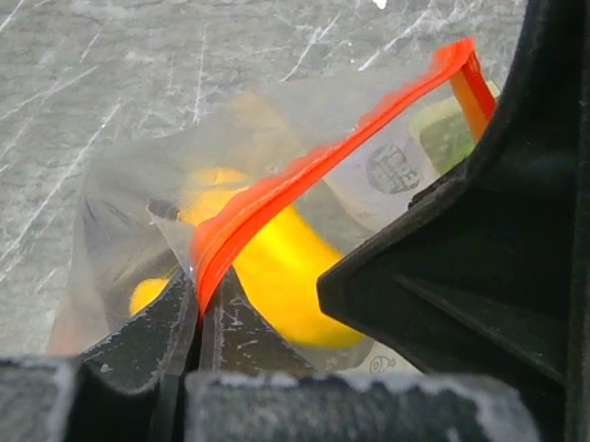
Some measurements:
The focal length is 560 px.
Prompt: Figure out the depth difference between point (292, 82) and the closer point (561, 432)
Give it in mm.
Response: Approx. 304 mm.

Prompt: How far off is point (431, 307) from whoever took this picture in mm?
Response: Approx. 139 mm.

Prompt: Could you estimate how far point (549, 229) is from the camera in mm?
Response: Approx. 110 mm.

